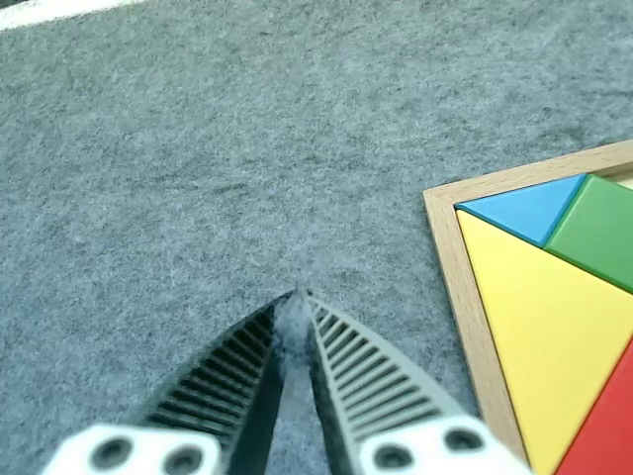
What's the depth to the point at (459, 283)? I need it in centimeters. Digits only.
16.4
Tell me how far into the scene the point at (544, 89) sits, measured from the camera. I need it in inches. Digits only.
7.6
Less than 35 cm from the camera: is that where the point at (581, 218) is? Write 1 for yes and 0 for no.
1
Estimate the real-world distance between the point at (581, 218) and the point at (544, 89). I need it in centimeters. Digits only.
6.5
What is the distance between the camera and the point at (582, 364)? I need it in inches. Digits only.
5.6
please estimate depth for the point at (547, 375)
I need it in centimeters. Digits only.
14.5
